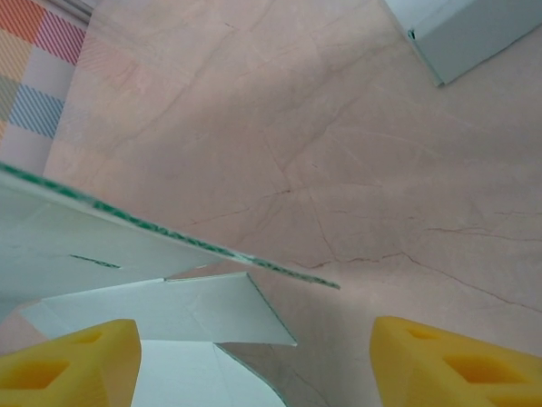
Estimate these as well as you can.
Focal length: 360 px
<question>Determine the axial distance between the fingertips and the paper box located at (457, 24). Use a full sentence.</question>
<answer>Looking down the gripper's axis, the fingertips are behind the paper box located at (457, 24) by 9.1 centimetres.</answer>
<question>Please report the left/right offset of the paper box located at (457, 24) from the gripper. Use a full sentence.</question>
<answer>Relative to the jaws, the side-to-side position of the paper box located at (457, 24) is 8.2 centimetres right.</answer>
